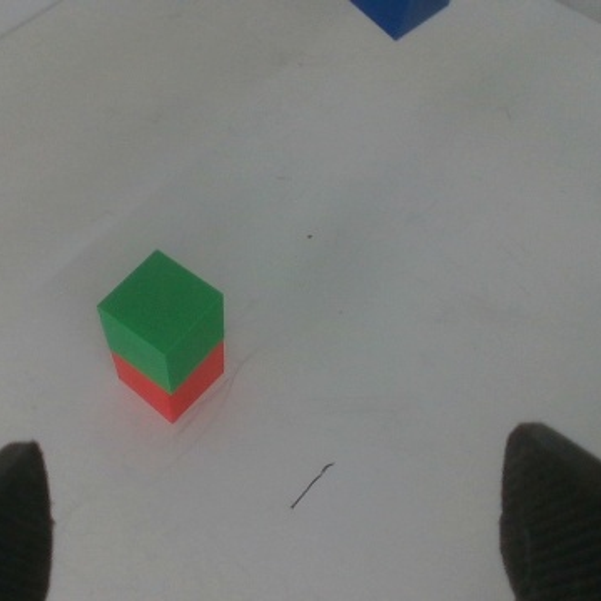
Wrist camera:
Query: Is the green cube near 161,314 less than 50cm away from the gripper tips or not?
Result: Yes.
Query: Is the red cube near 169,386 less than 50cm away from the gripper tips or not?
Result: Yes.
